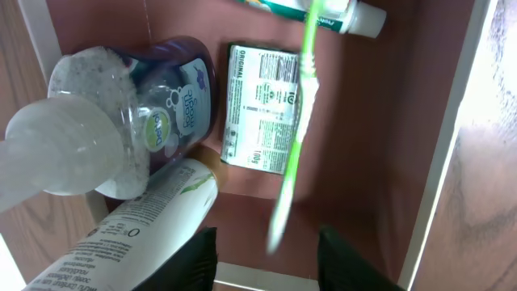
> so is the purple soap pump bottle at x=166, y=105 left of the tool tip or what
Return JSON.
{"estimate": true}
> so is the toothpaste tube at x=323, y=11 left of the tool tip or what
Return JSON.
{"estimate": false}
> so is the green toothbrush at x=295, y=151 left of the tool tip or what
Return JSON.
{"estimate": false}
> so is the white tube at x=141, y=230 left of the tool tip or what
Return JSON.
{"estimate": true}
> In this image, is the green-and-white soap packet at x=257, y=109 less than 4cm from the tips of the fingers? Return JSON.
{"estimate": false}
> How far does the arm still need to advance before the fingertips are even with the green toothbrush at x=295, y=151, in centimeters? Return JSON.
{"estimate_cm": 9.5}
